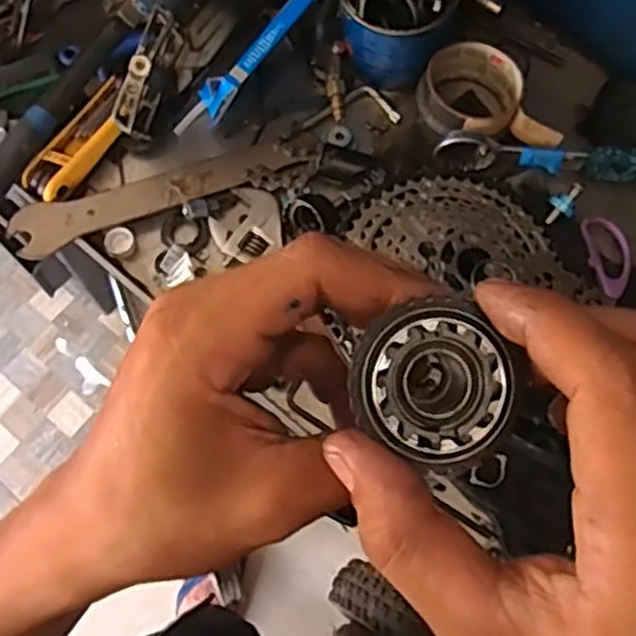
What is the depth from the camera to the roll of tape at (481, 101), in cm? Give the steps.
Opposite edges: (421, 119), (561, 133)
Physical size parallel to the image plane ≈ 12.3 cm
Apparent size = √((561 − 421)² + (133 − 119)²) = 141 px
Focal length ≈ 760 px
Distance from the camera = focal length × physical size ÷ apparent size = 760 × 12.3 ÷ 141 = 66.3 cm
